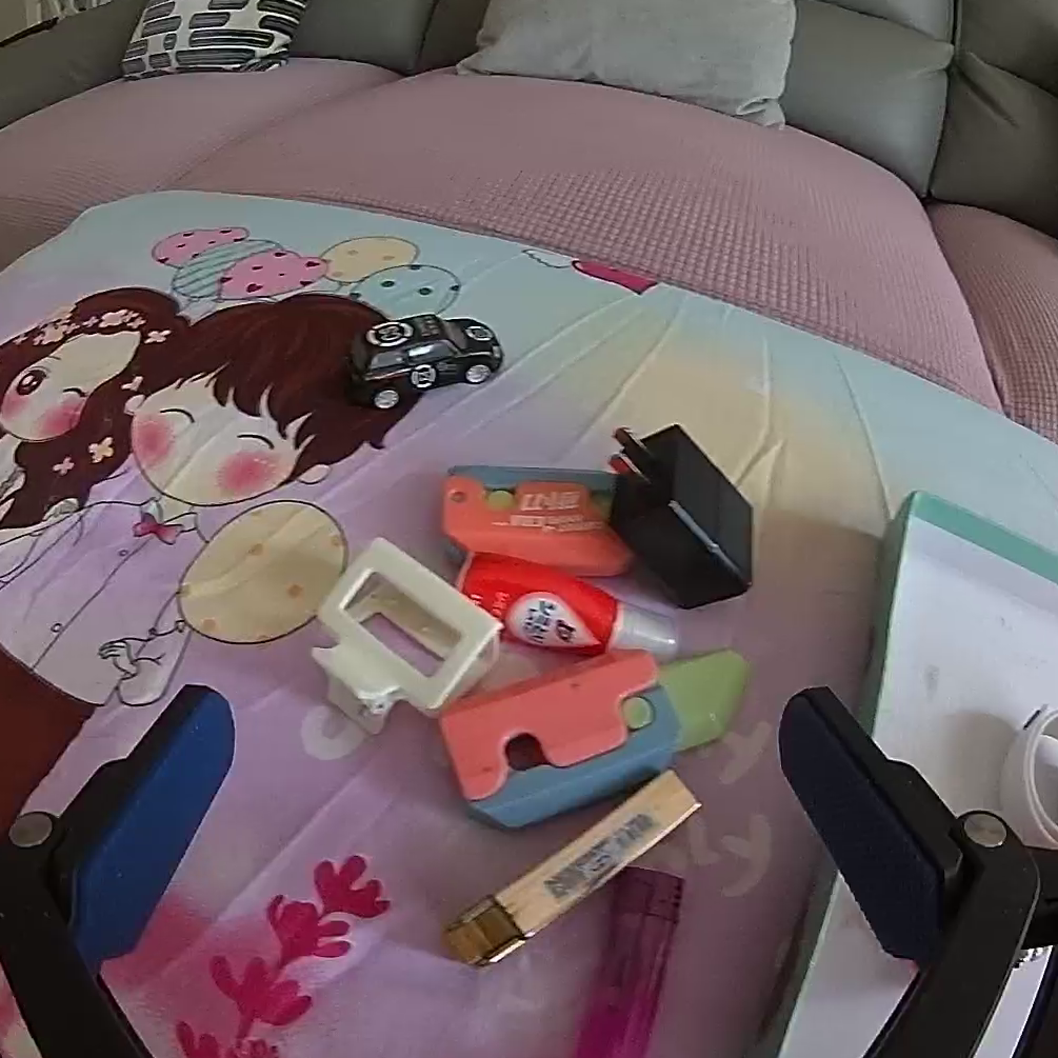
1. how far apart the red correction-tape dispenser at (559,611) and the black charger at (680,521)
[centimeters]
Roughly 4.8 centimeters.
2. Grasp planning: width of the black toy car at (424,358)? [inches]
1.4 inches or so.
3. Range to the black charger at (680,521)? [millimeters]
Looks like 198 millimeters.
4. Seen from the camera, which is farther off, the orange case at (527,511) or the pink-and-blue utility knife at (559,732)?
The orange case is the more distant one.
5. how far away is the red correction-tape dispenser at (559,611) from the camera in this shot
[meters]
Depth: 0.204 meters.
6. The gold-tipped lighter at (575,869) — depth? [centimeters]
Looks like 15.4 centimeters.
